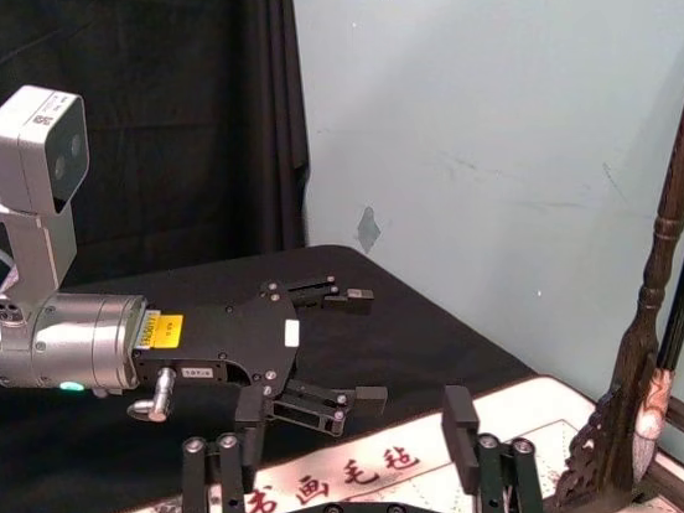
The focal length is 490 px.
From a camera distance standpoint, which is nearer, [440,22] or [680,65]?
[680,65]

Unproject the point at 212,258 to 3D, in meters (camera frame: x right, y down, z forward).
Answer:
(-0.253, 0.004, 0.949)

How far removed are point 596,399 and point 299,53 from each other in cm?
69.5

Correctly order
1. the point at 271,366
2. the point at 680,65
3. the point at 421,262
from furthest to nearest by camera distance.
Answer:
the point at 421,262, the point at 680,65, the point at 271,366

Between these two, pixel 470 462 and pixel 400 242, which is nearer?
pixel 470 462

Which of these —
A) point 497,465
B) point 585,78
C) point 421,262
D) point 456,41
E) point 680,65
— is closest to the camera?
point 497,465

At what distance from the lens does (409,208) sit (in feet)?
2.115

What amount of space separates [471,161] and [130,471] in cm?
42.8

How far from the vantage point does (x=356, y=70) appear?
692 millimetres

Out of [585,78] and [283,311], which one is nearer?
[283,311]

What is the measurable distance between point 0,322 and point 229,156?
655mm

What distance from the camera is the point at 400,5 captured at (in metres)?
0.579

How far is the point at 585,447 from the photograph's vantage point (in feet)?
1.001

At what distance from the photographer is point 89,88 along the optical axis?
2.408ft

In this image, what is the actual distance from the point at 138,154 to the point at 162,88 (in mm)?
116

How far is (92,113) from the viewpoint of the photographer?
29.45 inches

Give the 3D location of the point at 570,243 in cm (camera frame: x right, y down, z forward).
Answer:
(20.0, -1.1, 42.7)

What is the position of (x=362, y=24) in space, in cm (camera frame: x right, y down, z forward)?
(2.8, -31.7, 65.6)

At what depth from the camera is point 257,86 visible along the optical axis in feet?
2.692

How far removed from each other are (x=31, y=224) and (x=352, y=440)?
0.909ft

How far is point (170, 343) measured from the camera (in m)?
0.299

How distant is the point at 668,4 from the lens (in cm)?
33.3

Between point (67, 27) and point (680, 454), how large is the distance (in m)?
0.864
